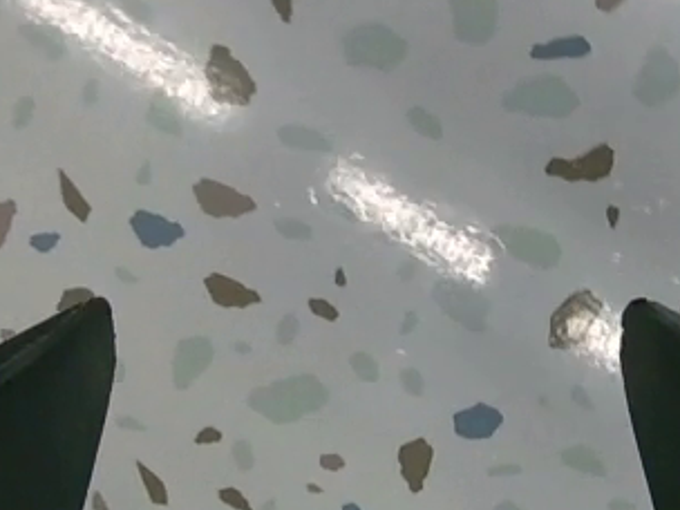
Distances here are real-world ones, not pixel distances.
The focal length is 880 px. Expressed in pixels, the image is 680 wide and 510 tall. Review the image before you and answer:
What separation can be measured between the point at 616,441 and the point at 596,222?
0.229 feet

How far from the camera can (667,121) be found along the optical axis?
0.241 metres

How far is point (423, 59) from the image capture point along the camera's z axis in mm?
254

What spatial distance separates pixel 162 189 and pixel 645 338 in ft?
0.605

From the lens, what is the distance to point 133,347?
0.306 meters

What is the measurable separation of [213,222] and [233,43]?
0.188 ft

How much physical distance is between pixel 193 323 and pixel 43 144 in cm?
7.7

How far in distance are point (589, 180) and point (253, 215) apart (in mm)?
104

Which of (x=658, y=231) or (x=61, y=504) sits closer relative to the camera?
(x=61, y=504)

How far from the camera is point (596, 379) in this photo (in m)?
0.267

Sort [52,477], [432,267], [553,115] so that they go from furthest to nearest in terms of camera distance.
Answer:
1. [432,267]
2. [553,115]
3. [52,477]

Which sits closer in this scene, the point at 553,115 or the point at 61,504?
the point at 61,504

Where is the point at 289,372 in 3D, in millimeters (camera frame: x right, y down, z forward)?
(-16, 38, 293)

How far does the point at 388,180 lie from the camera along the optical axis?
0.267 metres

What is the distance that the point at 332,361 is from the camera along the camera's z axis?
28.8 cm

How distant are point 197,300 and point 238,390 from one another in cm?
3.3

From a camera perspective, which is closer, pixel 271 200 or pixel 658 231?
pixel 658 231

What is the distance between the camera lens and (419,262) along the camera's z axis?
0.271 m

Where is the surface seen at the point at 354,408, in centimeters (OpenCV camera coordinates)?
(0.5, 5.0, 29.1)

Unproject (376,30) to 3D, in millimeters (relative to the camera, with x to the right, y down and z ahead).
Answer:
(11, -66, 255)

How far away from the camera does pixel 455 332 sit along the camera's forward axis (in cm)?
27.5

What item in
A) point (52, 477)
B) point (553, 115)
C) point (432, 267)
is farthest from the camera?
point (432, 267)

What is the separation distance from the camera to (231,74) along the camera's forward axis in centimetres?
27.0
